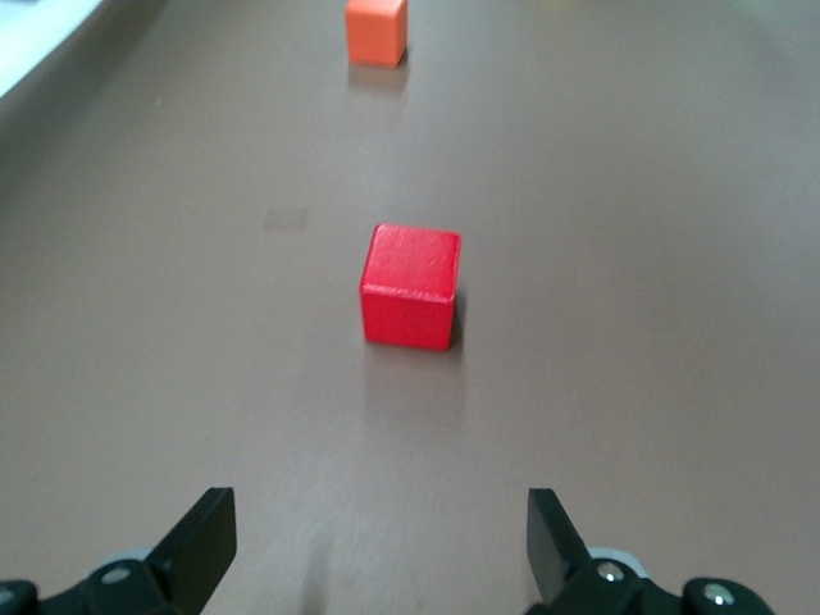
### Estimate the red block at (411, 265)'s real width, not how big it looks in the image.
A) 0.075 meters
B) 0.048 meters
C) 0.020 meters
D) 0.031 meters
B

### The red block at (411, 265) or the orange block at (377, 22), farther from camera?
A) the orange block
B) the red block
A

